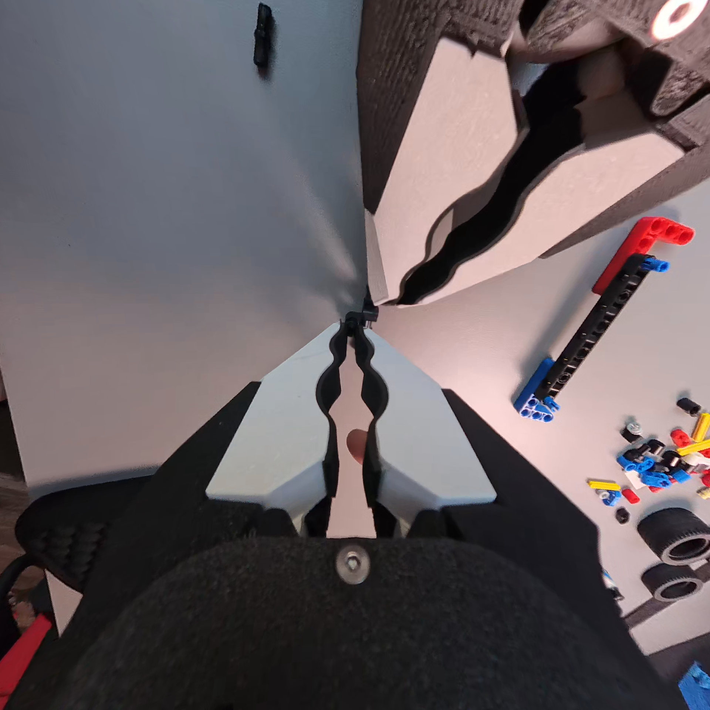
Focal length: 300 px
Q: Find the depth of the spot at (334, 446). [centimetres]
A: 7.5
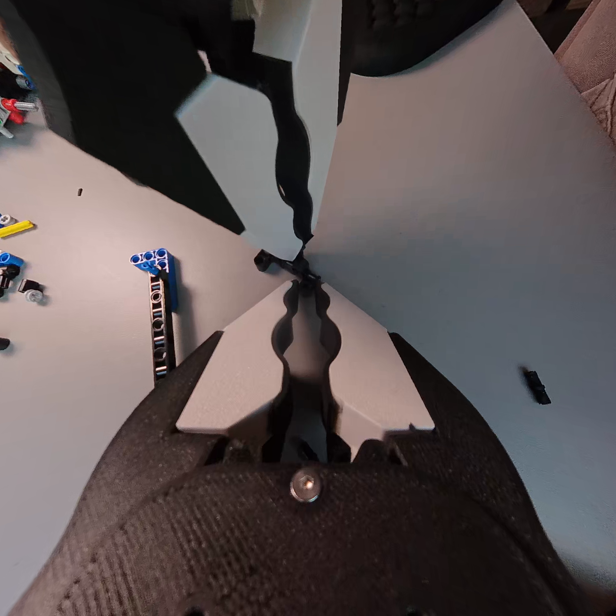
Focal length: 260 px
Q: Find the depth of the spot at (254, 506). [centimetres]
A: 4.7
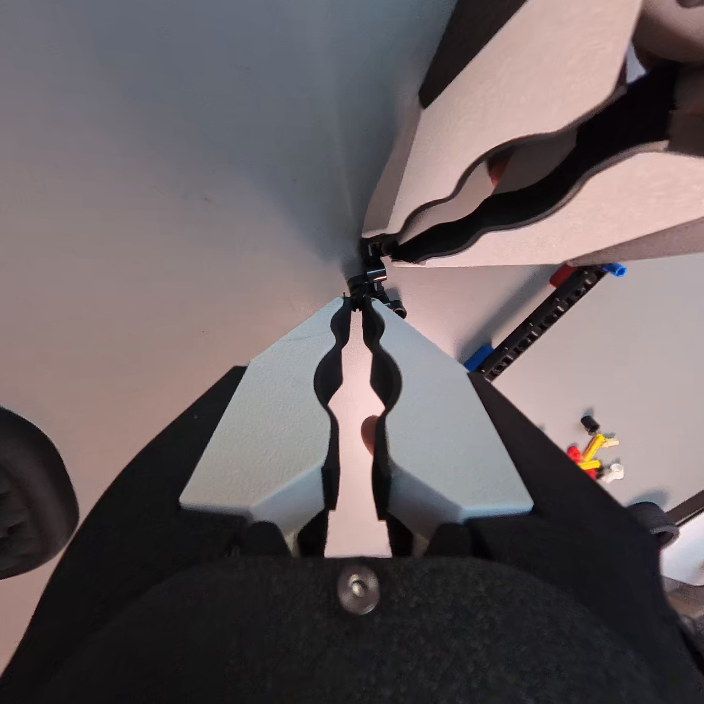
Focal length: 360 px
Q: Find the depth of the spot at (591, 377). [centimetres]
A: 21.3
